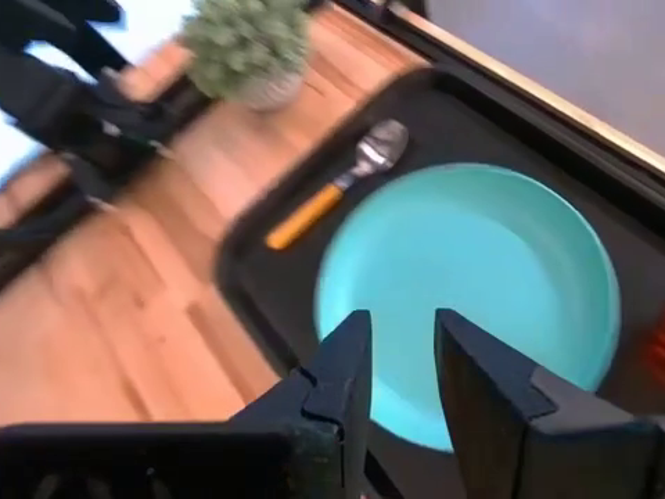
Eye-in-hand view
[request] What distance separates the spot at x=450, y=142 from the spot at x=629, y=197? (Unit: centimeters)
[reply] I get 18.4 centimeters.
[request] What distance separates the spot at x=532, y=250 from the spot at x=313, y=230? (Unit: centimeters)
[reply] I get 22.8 centimeters.
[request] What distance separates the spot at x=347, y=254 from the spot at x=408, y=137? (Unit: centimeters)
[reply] I get 16.0 centimeters.
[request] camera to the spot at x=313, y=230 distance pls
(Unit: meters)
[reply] Depth: 0.500 meters.
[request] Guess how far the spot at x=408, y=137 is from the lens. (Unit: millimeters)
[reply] That's 505 millimeters.
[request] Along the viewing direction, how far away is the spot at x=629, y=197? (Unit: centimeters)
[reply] Depth: 38.7 centimeters.
